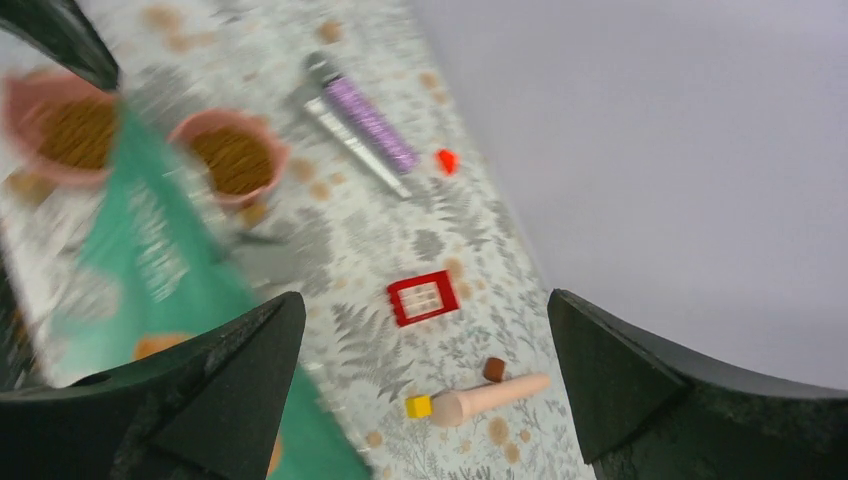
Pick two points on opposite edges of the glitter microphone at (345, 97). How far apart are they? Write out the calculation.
True size ~ 23.5 cm
Edges: (307, 56), (411, 168)
Apparent size = sqrt((411 - 307)**2 + (168 - 56)**2) = 153 px
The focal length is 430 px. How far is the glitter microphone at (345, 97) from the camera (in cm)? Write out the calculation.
Distance = focal length * true size / apparent size = 430 * 23.5 / 153 = 66.0 cm
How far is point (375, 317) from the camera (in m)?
0.621
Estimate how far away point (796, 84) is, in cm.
49.4
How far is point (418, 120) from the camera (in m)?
0.801
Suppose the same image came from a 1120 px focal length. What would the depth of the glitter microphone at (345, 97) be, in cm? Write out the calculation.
Distance = focal length * true size / apparent size = 1120 * 23.5 / 153 = 172.0 cm
